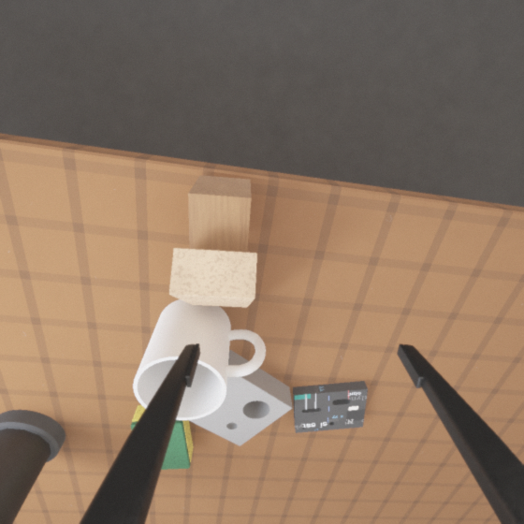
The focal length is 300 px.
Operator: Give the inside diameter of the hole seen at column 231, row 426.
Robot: approximately 1.3 cm
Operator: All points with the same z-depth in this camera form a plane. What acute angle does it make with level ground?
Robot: approximately 28 degrees
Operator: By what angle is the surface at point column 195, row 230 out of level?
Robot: approximately 0 degrees
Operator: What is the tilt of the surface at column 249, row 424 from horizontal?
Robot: approximately 0 degrees
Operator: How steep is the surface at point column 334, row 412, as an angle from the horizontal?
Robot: approximately 0 degrees
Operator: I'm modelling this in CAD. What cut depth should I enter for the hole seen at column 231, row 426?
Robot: approximately 0.7 cm
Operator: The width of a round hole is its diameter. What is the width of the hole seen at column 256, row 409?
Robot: approximately 3.3 cm
